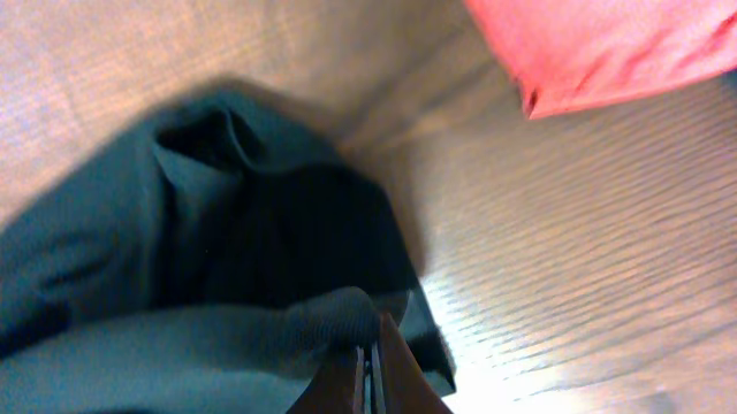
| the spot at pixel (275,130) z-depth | 21.7 cm |
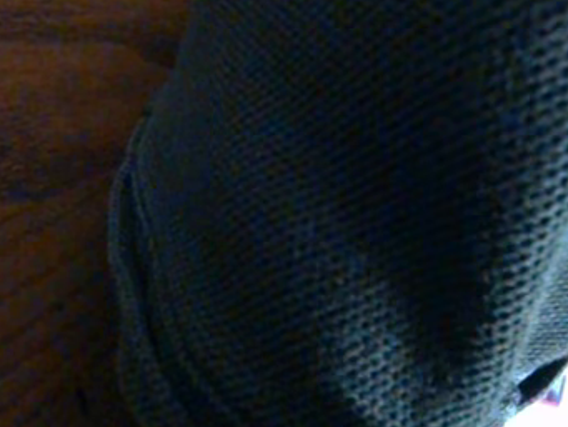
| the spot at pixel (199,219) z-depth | 6.3 cm |
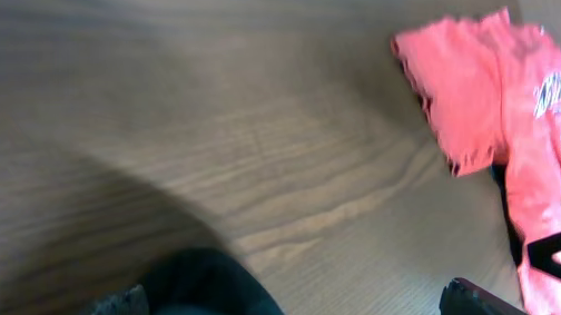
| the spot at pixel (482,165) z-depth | 47.7 cm |
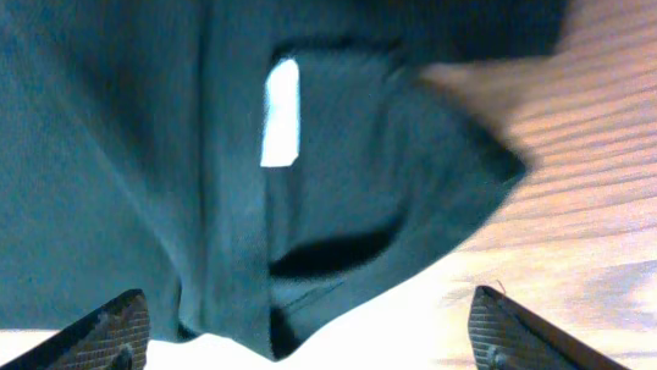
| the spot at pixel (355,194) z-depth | 15.2 cm |
